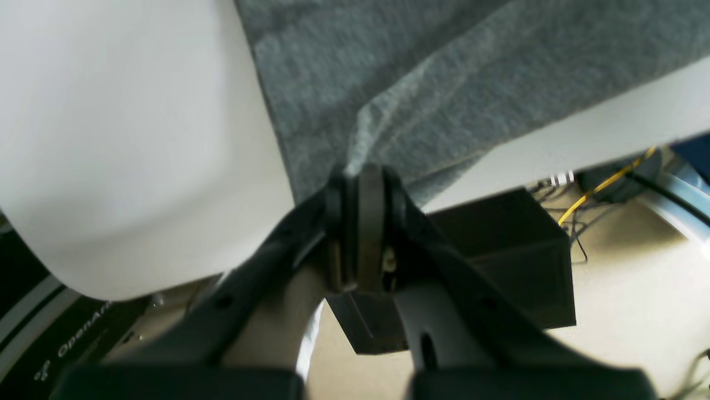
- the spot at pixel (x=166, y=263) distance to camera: 0.24 meters.
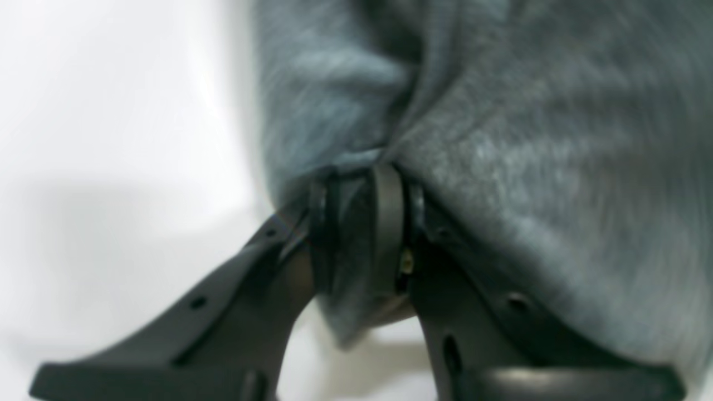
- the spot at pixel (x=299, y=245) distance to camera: 0.08 meters.
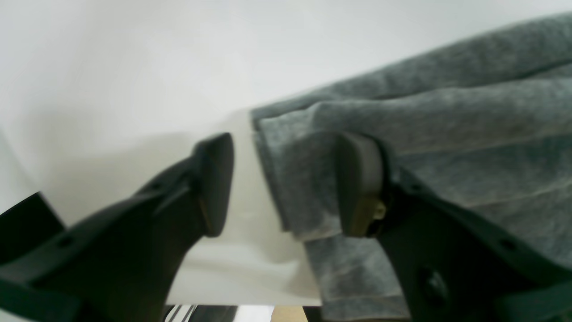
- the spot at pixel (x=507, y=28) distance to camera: 0.10 meters.
